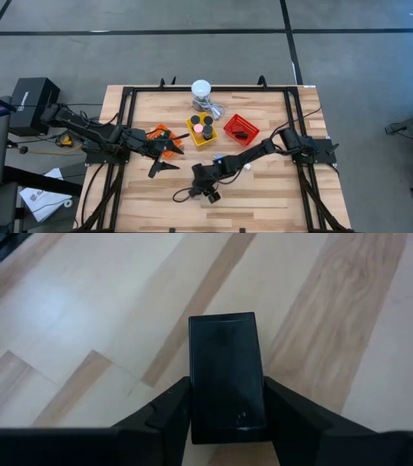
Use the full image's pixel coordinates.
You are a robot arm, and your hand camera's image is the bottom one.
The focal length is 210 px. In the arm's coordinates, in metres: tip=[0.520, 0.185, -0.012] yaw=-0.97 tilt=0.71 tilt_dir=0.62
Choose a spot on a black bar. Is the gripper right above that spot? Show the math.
Black bar: pixel (226, 376)
Spot straight below the gripper: (226, 386)
Gap right in the picture ≈ -0.001 m
Gap up in the picture ≈ 0.000 m
Picture right, in the arm's axes = (cos(yaw), sin(yaw)) = (cos(-0.97), sin(-0.97)) = (0.565, -0.825)
Picture up, in the arm's axes = (-sin(yaw), cos(yaw)) = (0.825, 0.565)
Move = gap right · picture right + gap up · picture up = -0.001 · (0.565, -0.825) + 0.000 · (0.825, 0.565) = (-0.001, 0.001) m
New position = tip + move = (0.520, 0.185) + (-0.001, 0.001) = (0.519, 0.186) m
Length of the move = √((-0.001)² + 0.001²) = 0.001 m
Lined up (within 0.02 m)? 0.001 < 0.02, so yes
